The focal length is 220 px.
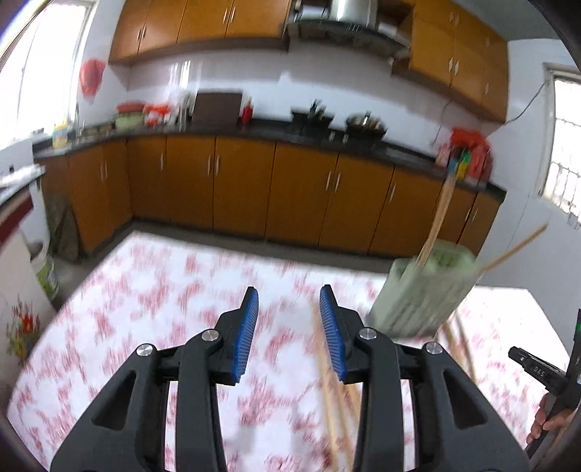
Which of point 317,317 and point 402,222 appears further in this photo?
point 402,222

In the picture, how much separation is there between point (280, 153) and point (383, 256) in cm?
111.3

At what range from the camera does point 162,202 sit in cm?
149.4

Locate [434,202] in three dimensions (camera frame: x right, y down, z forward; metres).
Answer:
(1.050, -0.240, 1.368)

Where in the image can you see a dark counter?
[276, 127]

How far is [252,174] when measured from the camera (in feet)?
4.478

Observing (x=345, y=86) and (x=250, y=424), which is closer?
(x=250, y=424)

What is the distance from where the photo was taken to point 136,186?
4.684ft

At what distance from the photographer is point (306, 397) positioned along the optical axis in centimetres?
21.1

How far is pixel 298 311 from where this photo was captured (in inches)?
12.99

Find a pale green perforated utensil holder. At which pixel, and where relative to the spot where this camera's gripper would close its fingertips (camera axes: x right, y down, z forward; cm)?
(425, 291), offset (16.5, 3.2, 10.0)

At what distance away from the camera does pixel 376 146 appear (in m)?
1.620

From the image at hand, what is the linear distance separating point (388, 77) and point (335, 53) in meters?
0.497

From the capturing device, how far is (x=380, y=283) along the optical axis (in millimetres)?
412

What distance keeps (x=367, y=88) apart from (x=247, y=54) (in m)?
1.057

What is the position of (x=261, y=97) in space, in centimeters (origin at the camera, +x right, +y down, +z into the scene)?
(-23.3, -115.1, 160.5)

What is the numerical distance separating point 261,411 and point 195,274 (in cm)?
24.9

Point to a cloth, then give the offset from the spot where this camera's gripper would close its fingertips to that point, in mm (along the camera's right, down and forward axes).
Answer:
(153, 327), offset (-189, 92, 119)

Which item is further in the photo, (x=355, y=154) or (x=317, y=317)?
(x=355, y=154)

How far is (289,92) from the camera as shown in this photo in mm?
1575
